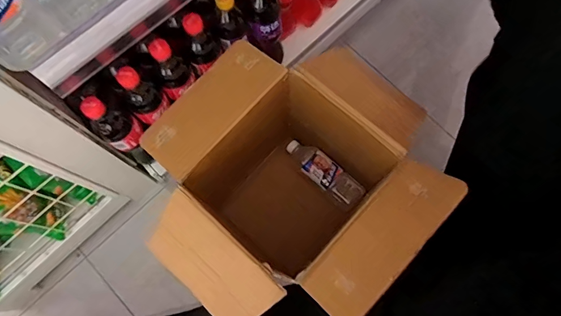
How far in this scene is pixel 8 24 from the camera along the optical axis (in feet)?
1.211

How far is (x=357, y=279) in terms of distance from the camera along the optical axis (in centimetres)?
49.3

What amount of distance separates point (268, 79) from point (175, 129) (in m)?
0.171

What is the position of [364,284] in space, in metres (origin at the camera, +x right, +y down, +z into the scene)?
(0.105, 0.159, 0.486)

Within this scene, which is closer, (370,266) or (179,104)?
(370,266)

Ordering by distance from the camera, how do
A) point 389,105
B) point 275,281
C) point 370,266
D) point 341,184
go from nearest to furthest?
point 370,266
point 275,281
point 389,105
point 341,184

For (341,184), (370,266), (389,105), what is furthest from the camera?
(341,184)

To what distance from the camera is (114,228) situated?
0.924m

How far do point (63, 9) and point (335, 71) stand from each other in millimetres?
403

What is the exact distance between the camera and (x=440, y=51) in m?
1.011

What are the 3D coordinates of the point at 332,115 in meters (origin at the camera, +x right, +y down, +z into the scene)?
(0.088, -0.071, 0.653)

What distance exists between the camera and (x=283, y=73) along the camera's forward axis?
25.23 inches

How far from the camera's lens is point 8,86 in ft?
1.458

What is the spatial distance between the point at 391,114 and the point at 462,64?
49.2 centimetres

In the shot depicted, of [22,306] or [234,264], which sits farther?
[22,306]

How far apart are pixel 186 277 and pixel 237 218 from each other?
12.47 inches

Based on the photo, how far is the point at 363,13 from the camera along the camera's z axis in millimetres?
1023

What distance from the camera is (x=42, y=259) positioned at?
79.7cm

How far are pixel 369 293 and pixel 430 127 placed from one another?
0.586 metres

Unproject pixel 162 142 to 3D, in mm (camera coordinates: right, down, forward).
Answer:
(-189, -25, 632)

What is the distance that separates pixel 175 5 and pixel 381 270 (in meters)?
0.510

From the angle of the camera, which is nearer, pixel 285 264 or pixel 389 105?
pixel 389 105

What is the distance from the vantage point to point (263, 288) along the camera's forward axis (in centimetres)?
55.1
